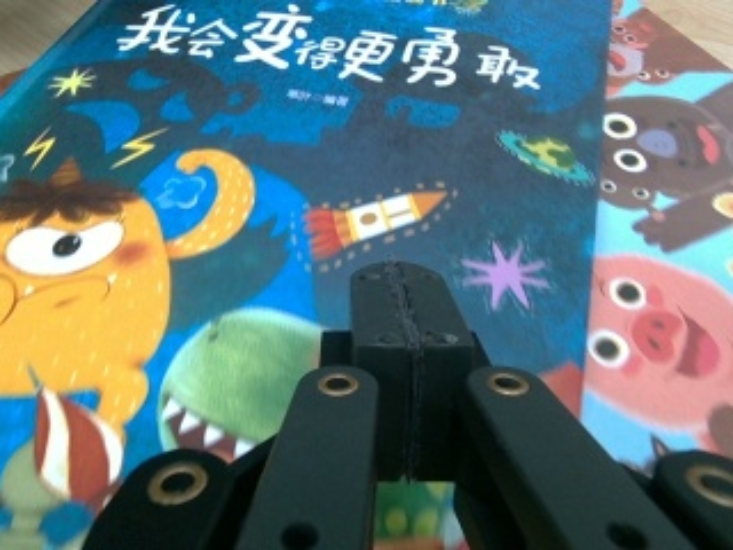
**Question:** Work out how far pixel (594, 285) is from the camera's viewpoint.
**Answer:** About 138 mm

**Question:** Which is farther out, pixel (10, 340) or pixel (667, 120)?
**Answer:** Pixel (667, 120)

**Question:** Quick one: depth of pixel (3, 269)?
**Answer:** About 142 mm

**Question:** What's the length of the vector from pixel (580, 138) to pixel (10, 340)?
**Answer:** About 174 mm

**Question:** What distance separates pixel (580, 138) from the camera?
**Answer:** About 155 mm

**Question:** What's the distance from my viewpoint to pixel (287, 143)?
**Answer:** About 162 mm

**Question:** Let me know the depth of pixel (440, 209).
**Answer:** About 144 mm

